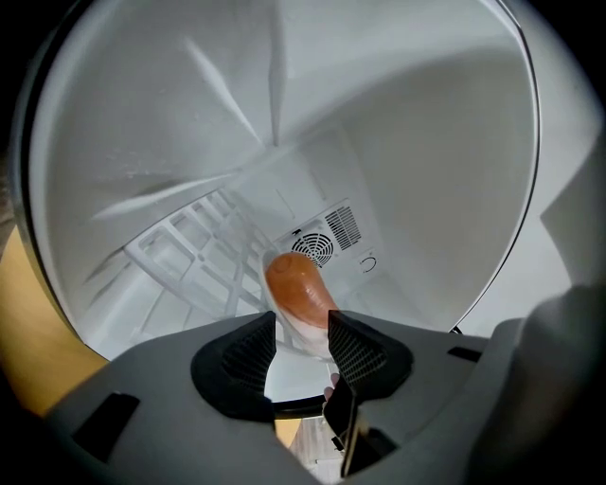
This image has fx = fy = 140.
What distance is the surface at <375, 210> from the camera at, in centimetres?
Roughly 24.2 centimetres
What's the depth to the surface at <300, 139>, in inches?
Roughly 6.8 inches
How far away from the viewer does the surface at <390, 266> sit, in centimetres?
Roughly 29.5 centimetres
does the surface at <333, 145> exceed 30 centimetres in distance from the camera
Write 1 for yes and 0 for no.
0
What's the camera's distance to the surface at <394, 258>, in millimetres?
Roughly 260 millimetres
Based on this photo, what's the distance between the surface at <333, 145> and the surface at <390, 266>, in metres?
Roughly 0.275 metres
